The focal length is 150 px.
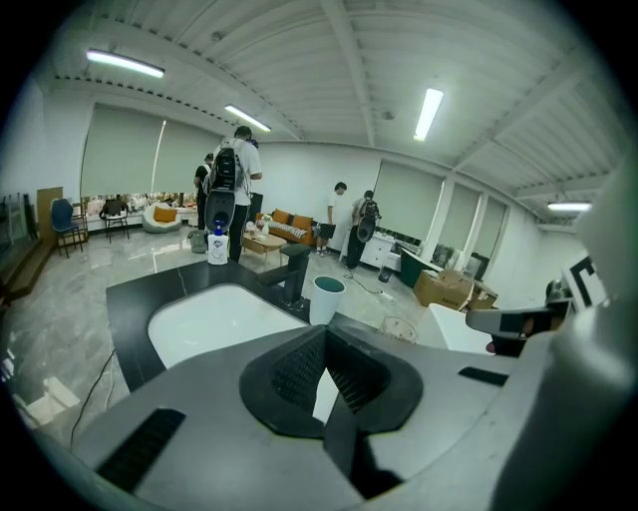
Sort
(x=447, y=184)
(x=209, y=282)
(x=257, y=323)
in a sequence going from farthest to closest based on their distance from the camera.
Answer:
1. (x=447, y=184)
2. (x=209, y=282)
3. (x=257, y=323)

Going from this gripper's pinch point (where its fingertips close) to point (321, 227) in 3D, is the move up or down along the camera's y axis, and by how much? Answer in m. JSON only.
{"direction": "up", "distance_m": 0.638}

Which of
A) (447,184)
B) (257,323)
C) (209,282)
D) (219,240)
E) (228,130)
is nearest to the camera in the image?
(257,323)

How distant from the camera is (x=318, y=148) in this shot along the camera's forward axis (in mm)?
3475

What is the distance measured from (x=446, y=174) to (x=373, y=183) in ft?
5.84

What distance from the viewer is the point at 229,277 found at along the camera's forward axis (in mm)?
475

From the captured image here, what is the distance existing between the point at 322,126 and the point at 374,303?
3770mm

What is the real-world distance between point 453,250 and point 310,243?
343.6 centimetres

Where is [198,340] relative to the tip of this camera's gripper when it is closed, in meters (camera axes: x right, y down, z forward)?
(-0.265, 0.129, 0.125)

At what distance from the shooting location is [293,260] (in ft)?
1.28

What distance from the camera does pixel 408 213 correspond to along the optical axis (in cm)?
321.4

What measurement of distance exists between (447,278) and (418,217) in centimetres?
166.5

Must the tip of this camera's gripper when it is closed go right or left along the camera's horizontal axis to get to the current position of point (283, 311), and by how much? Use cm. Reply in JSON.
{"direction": "left", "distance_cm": 11.6}

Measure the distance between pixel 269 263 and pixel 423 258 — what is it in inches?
130.16

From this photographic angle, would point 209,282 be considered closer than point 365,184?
Yes

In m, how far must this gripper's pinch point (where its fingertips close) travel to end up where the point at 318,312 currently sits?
0.25

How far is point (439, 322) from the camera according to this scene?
0.80 metres

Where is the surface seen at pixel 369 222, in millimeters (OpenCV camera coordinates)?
(850, -567, 2610)

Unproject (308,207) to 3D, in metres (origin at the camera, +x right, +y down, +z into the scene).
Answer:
(-0.358, -1.230, 3.871)

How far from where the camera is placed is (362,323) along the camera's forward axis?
1.367 feet

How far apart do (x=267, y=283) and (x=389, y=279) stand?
119.86 inches

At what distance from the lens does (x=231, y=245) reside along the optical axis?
1.72 metres

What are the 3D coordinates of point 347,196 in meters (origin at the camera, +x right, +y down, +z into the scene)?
(0.620, -1.409, 3.528)

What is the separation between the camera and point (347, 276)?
2580 millimetres

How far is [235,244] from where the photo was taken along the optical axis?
5.657ft

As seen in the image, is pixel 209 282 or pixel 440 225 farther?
pixel 440 225

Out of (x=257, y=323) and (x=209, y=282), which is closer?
(x=257, y=323)
